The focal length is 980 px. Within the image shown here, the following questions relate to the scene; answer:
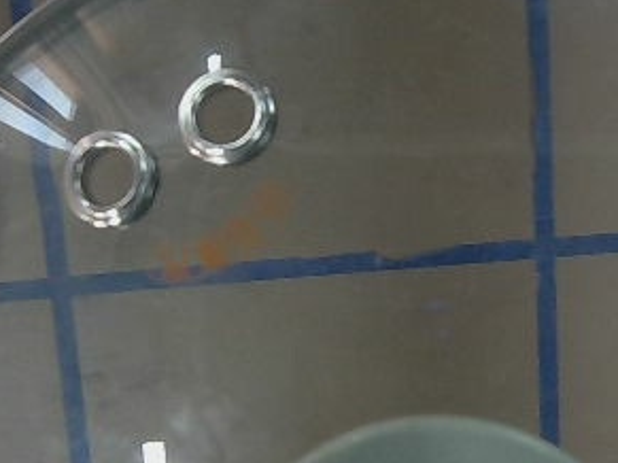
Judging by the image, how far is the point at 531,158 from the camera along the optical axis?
1.150 feet

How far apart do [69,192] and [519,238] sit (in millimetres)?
293

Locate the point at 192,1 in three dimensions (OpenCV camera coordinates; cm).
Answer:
(-2.1, -4.1, 17.6)

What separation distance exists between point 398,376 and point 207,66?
241mm

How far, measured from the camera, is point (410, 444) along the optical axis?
145 millimetres

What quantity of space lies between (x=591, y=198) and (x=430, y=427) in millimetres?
331

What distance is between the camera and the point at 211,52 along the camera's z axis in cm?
19.3

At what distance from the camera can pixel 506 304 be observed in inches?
18.17

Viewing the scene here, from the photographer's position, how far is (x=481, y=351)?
465 millimetres

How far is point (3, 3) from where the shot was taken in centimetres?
45.9

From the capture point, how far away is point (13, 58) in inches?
6.41

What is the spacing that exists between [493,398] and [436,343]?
0.089 m

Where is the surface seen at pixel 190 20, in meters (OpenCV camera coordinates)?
(-0.021, -0.038, 0.181)

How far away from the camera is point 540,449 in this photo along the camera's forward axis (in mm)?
151

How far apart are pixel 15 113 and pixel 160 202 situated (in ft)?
0.189

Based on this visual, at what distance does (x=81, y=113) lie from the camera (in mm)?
183

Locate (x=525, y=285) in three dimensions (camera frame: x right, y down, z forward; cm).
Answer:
(10.3, 2.6, 46.2)
